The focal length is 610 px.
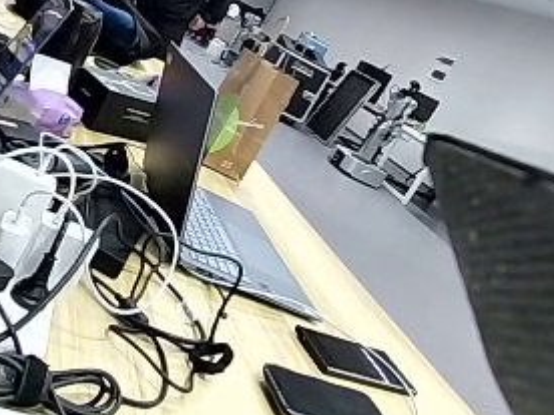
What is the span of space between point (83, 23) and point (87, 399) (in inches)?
29.29

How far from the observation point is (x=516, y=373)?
0.079 metres

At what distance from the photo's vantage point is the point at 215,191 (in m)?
1.225

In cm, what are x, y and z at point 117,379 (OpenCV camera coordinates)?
(-13.8, 14.7, 53.0)

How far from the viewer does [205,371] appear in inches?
25.12

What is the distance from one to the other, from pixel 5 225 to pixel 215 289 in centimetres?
34.8

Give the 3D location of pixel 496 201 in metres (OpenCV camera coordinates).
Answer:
(0.026, -0.001, 0.080)

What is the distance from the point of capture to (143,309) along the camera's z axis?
67.7 cm

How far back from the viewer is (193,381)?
62.1 centimetres

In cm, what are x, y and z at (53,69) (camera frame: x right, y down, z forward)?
(-38.4, -23.7, 98.4)

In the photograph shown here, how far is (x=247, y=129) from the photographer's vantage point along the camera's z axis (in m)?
1.344

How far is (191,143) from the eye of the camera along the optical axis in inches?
31.63

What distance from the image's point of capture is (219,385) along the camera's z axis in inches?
25.34

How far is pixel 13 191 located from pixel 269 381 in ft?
1.098

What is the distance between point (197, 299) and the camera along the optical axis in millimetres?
767
